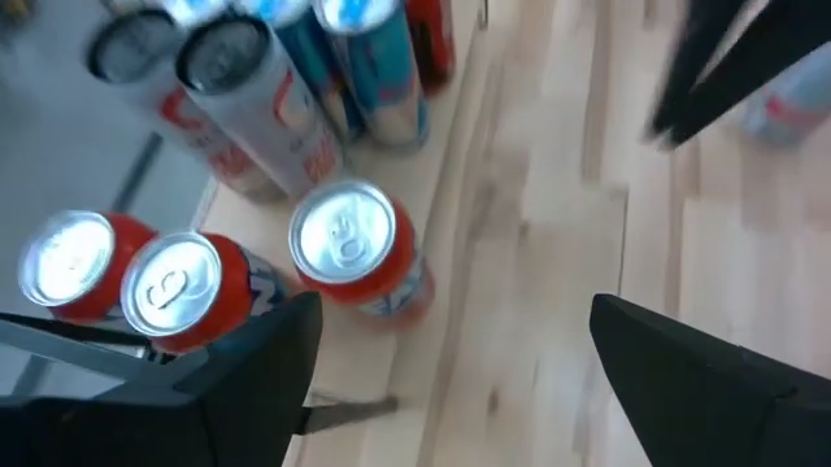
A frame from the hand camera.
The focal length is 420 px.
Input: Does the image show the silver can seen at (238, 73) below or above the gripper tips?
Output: above
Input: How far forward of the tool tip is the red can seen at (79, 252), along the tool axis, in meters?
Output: 0.111
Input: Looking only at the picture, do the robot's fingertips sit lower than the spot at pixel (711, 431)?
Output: no
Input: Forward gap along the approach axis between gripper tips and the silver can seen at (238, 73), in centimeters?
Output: 13.2
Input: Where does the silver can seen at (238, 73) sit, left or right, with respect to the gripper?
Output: left
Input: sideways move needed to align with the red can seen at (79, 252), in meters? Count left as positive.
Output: 0.194
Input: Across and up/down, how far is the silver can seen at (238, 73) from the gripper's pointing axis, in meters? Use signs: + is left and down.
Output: (0.103, -0.061)
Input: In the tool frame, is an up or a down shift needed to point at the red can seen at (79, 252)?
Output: down
